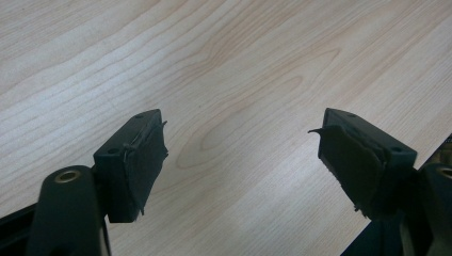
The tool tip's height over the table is 63 millimetres.
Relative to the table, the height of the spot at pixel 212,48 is 0 millimetres.
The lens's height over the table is 173 millimetres.
